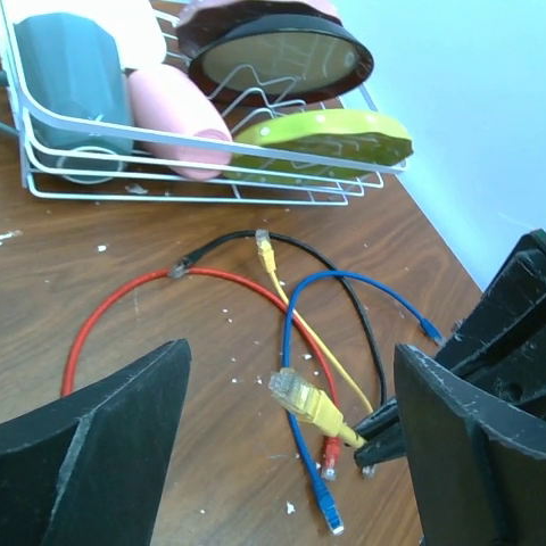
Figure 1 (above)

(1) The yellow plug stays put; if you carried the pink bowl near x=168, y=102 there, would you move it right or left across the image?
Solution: right
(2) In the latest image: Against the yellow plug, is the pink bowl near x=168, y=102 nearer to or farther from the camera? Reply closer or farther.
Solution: farther
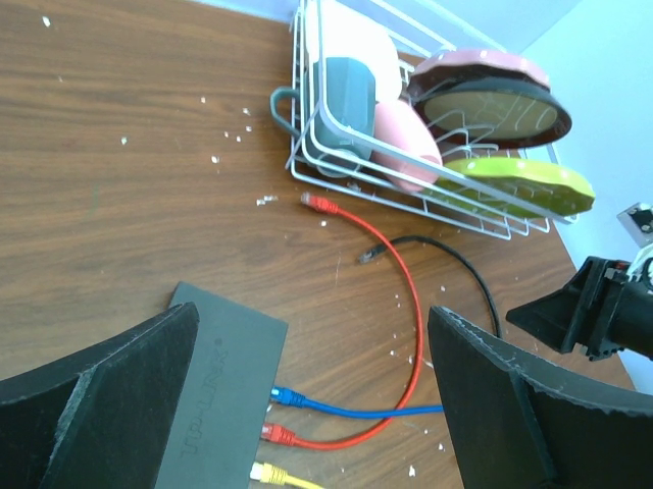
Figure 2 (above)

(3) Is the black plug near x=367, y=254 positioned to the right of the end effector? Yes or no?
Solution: yes
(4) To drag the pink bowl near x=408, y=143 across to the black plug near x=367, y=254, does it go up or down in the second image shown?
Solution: down
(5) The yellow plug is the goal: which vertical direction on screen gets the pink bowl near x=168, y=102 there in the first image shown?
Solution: down
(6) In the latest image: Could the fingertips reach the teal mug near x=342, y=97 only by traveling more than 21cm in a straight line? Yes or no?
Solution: yes
